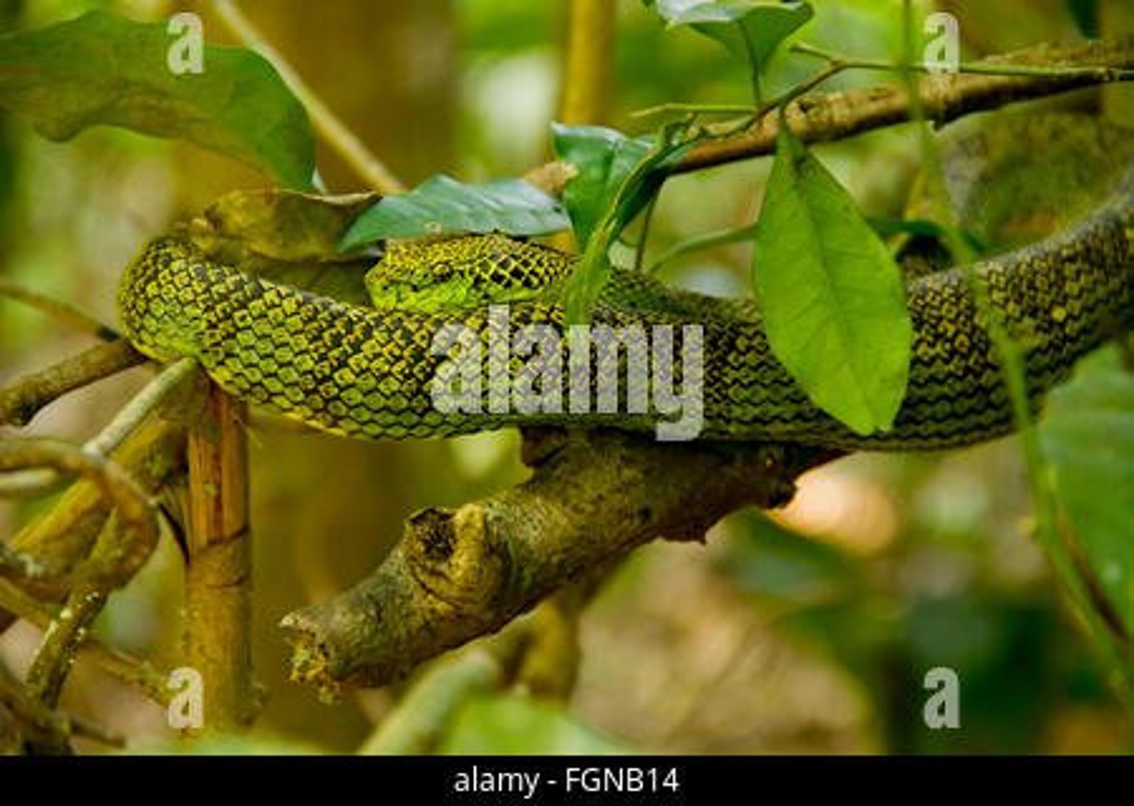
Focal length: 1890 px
* **the green leaf @ (830, 293) width (real) (millimetres):** 32
* **length (the green leaf @ (830, 293)) (millimetres):** 72
